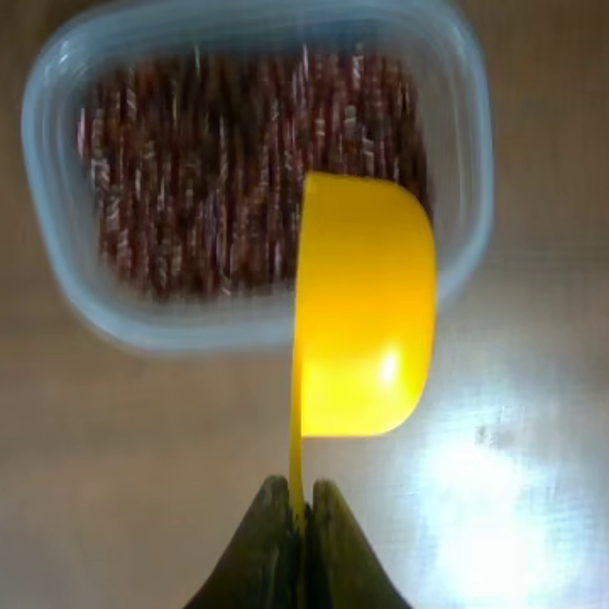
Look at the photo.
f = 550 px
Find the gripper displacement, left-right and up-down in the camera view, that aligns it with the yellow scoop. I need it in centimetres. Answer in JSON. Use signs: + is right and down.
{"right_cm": 1.1, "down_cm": -3.5}
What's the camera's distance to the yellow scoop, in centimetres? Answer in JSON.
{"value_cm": 10.0}
